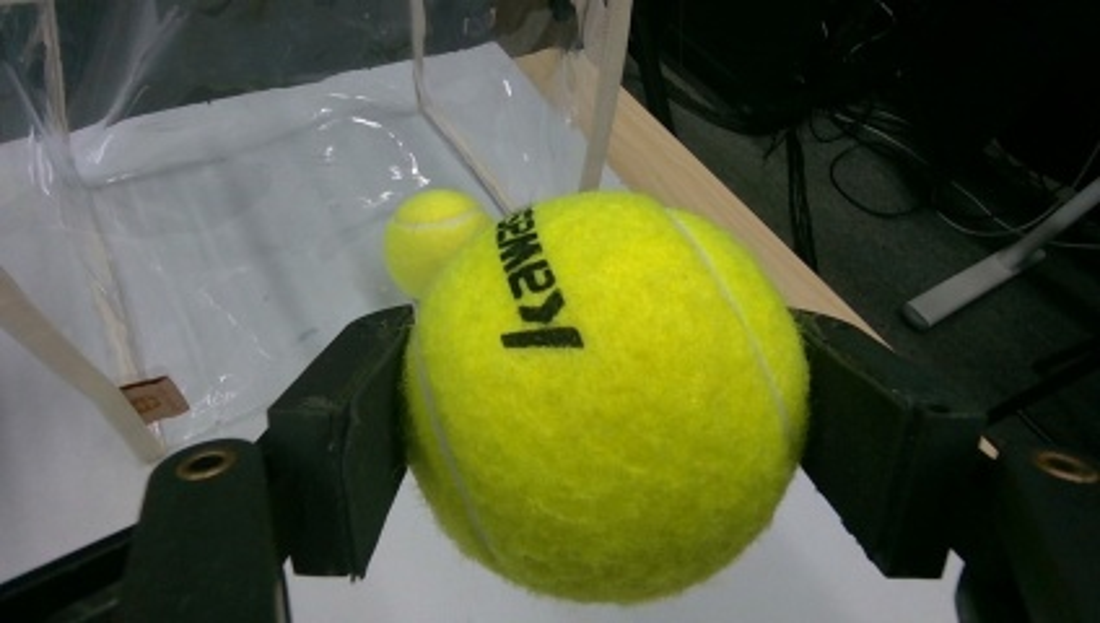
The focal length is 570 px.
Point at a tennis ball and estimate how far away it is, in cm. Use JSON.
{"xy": [605, 359], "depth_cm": 7.0}
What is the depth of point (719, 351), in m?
0.072
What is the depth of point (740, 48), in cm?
144.5
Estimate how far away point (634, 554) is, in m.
0.071
